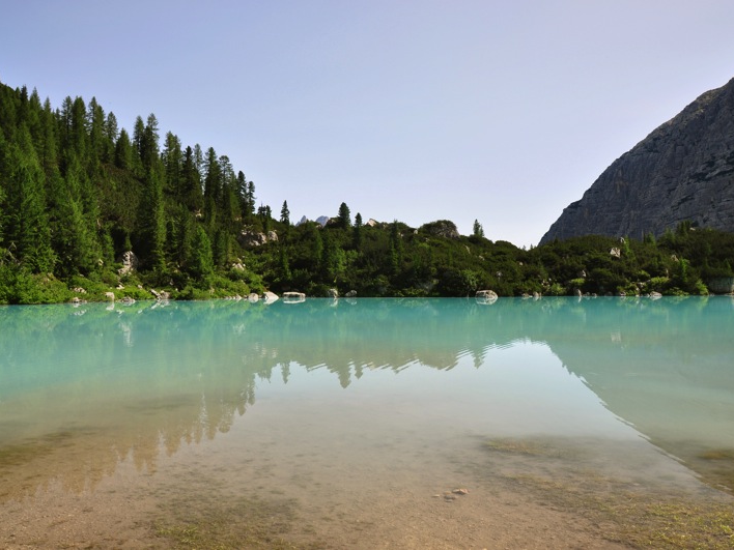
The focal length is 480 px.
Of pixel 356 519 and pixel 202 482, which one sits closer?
pixel 356 519

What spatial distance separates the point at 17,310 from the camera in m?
46.8

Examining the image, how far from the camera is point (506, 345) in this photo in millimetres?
22935

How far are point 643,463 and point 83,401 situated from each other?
40.8ft

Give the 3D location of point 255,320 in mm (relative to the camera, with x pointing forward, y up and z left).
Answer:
(39380, -3752, 9078)

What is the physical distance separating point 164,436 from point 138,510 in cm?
334

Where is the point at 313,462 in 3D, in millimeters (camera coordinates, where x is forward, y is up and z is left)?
(7633, -2988, 843)

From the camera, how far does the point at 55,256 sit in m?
68.1

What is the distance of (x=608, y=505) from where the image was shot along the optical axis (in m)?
5.93

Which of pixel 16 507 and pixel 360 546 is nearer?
pixel 360 546

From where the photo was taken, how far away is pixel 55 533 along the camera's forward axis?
531cm

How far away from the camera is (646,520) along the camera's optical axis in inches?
216

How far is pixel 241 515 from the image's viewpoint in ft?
18.9

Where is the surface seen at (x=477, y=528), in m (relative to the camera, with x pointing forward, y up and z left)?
(5.34, -2.85, -1.24)

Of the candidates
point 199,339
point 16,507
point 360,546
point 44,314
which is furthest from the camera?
point 44,314

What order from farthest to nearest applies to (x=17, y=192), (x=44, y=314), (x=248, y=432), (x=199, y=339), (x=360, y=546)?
1. (x=17, y=192)
2. (x=44, y=314)
3. (x=199, y=339)
4. (x=248, y=432)
5. (x=360, y=546)

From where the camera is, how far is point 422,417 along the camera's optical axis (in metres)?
10.5

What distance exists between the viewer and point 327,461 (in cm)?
768

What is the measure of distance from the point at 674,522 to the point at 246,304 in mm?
67594

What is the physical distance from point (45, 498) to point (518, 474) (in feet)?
21.2

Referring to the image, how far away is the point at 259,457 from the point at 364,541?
10.8 feet

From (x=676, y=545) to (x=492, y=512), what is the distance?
190 cm

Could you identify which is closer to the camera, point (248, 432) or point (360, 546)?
point (360, 546)
